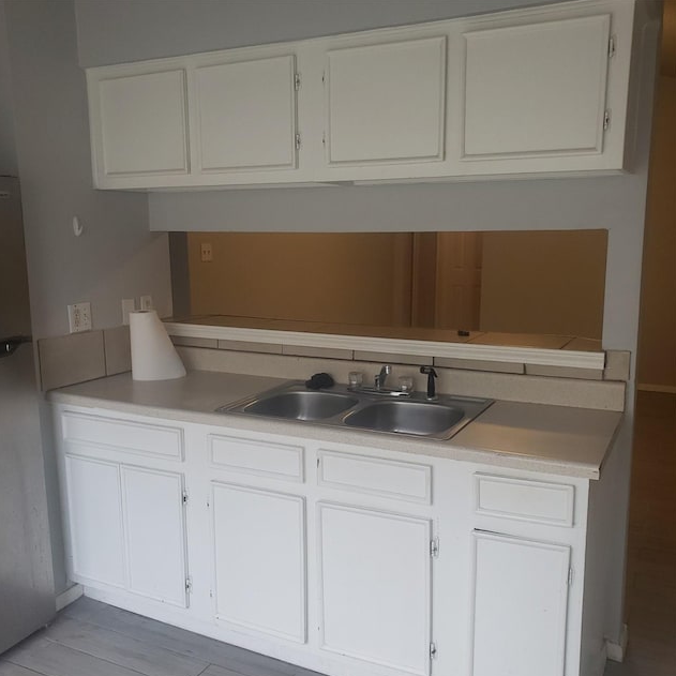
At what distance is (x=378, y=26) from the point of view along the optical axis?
79.2 inches

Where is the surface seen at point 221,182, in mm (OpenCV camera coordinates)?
(-415, -552, 2371)

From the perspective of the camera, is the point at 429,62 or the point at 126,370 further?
the point at 126,370

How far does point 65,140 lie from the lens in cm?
250

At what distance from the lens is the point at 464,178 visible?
2.07 metres

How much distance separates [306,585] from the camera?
2129mm

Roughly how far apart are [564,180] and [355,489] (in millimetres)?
1161

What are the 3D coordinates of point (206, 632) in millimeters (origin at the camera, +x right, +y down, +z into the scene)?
(-475, 1061, 2398)

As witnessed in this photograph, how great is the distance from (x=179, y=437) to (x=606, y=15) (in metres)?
1.80

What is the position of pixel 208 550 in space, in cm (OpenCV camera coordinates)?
(-45, 73, 229)

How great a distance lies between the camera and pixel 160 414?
7.47ft

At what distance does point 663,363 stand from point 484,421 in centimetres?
452

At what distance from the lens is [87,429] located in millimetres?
2463

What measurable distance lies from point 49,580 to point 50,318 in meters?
0.98

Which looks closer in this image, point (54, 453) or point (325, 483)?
point (325, 483)

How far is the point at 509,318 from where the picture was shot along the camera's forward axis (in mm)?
5566

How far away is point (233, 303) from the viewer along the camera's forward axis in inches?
154

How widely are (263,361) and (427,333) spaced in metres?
0.68

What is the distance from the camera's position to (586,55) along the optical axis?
70.6 inches

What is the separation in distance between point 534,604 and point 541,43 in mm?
1532
